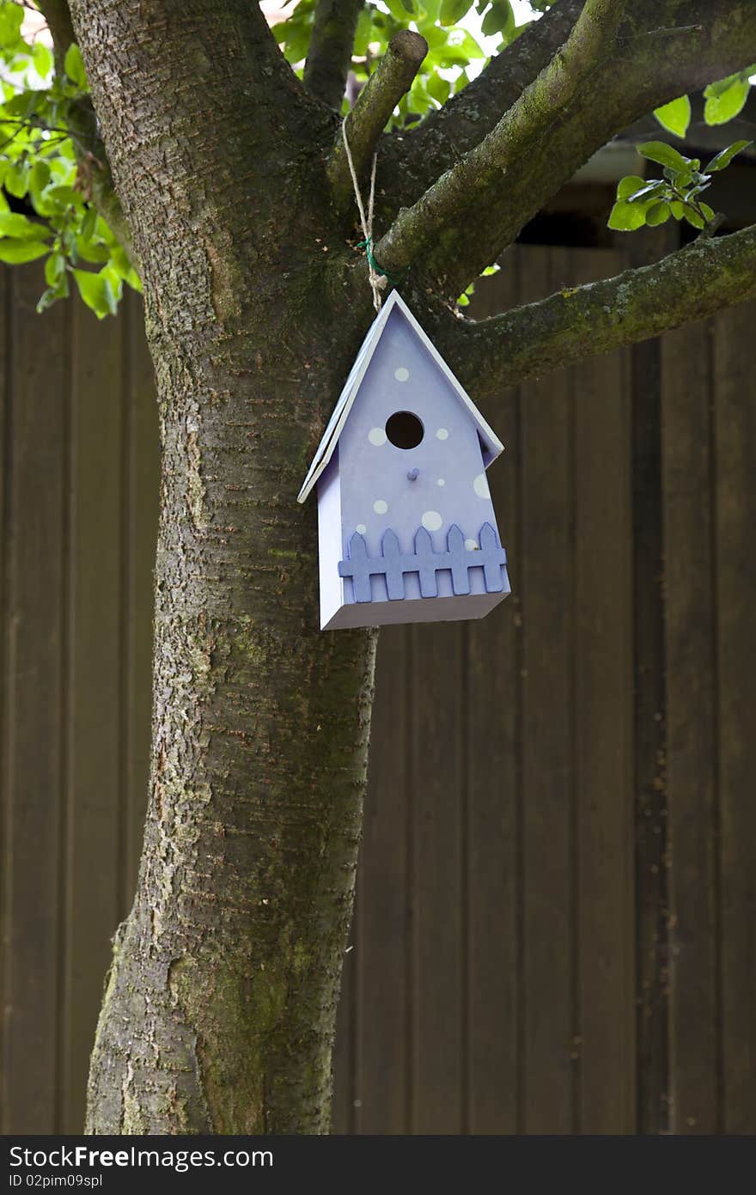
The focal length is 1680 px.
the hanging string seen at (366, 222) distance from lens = 1.2 m.
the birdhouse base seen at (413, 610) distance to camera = 1.2 m.
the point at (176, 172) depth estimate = 1.2 m.
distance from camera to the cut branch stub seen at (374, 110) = 1.2 m.
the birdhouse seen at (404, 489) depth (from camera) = 1.2 m.
